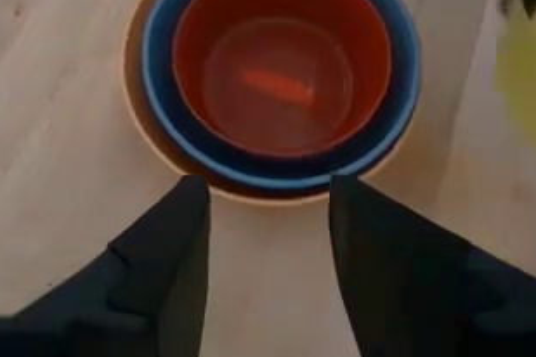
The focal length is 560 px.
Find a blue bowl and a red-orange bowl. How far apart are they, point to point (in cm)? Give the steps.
Blue bowl: pixel (401, 71), depth: about 30.6 cm
Red-orange bowl: pixel (281, 63), depth: about 36.9 cm
Gap across the image: about 6.0 cm
Depth gap = 36.9 - 30.6 = 6.3 cm
Straight-line distance = sqrt(gap across the image^2 + depth gap^2) = sqrt(6.0^2 + 6.3^2) = 8.7 cm
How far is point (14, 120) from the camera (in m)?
0.377
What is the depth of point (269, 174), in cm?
28.4
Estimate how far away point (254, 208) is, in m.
0.352
